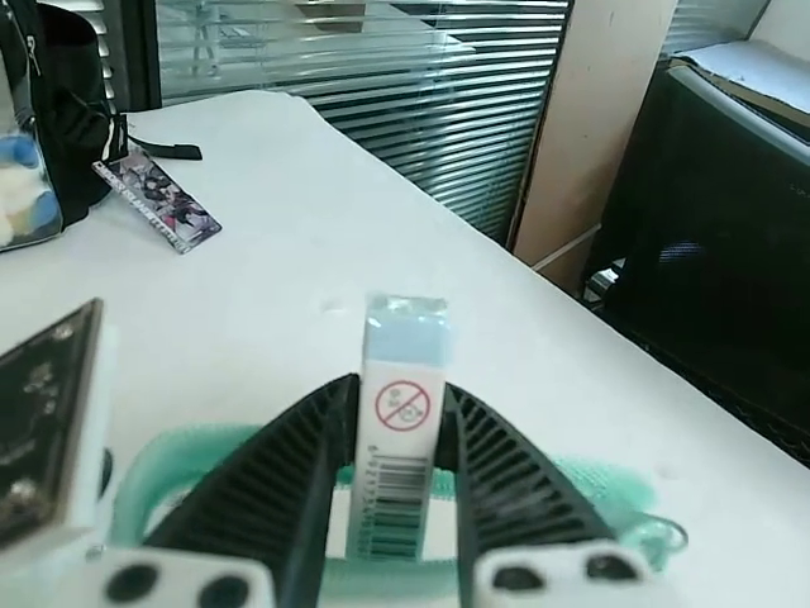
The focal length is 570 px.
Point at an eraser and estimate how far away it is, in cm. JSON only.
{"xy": [401, 380], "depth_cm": 11.9}
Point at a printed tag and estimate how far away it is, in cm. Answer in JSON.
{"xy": [157, 198], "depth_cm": 45.5}
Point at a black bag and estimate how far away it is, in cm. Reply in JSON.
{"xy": [51, 115], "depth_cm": 38.9}
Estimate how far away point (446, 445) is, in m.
0.123
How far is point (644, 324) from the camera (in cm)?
65.8
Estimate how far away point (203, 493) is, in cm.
9.4
